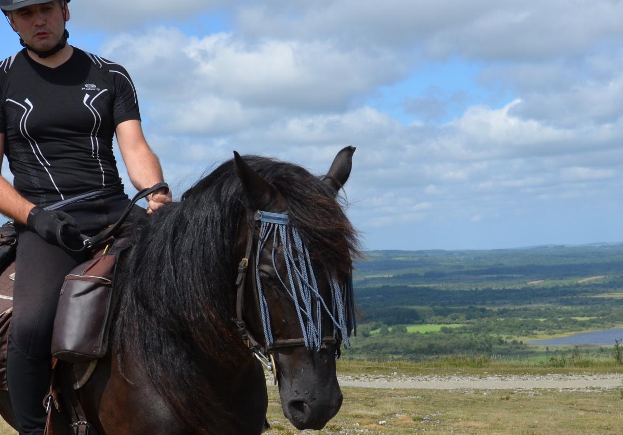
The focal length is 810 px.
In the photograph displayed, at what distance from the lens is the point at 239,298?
3.47 m

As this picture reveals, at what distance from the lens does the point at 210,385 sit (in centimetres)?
385

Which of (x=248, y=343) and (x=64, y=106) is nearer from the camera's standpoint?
(x=248, y=343)

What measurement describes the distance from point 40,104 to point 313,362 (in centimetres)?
218

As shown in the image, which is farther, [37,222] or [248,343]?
[37,222]

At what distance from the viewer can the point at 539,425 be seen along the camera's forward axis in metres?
15.3

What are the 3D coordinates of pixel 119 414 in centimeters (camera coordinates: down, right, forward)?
(99, -96, 400)

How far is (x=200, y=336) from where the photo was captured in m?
3.75

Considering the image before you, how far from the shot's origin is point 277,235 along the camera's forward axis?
3407 mm

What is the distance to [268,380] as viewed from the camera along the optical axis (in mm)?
25254

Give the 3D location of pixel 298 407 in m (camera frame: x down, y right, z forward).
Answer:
(0.76, -0.05, 3.20)

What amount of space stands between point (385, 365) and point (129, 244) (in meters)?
32.2

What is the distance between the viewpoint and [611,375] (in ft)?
106

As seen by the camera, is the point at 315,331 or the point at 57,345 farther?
the point at 57,345

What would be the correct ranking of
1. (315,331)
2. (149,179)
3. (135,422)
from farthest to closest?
(149,179) → (135,422) → (315,331)

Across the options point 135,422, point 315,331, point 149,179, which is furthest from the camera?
point 149,179

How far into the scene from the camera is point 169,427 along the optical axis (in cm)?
383

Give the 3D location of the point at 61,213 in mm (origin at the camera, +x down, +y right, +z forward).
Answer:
(-22, -1300, 4191)

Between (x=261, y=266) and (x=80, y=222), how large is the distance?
4.81 ft

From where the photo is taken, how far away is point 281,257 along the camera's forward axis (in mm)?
3370

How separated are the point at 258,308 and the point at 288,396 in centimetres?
42

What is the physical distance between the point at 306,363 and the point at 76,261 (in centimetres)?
169

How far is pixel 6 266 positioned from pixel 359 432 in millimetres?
8984
